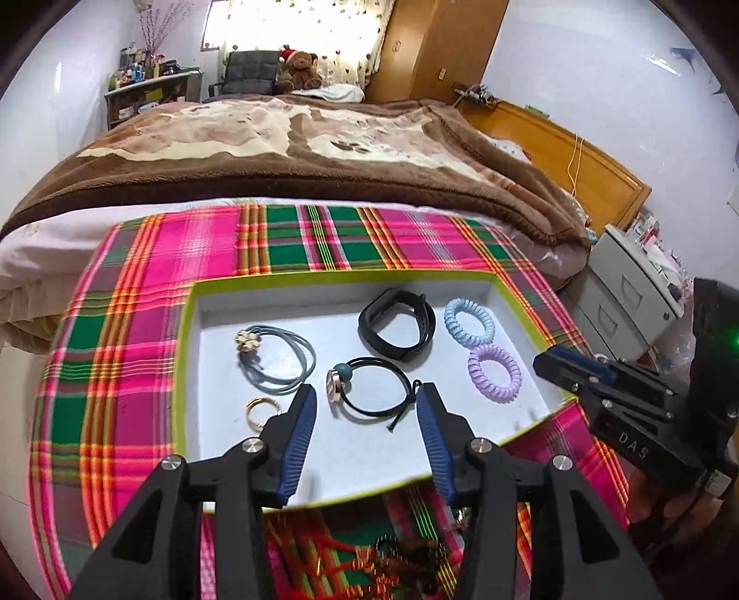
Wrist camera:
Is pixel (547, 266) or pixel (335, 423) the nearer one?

Pixel (335, 423).

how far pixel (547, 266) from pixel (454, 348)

25 in.

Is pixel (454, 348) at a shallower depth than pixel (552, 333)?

Yep.

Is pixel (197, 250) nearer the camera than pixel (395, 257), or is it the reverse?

Pixel (197, 250).

